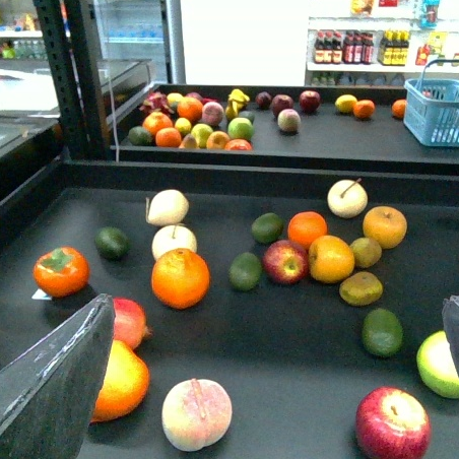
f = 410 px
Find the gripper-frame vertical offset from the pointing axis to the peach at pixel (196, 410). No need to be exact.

Shift 15 in down.

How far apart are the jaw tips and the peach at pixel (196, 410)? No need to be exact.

The gap is 17 in.

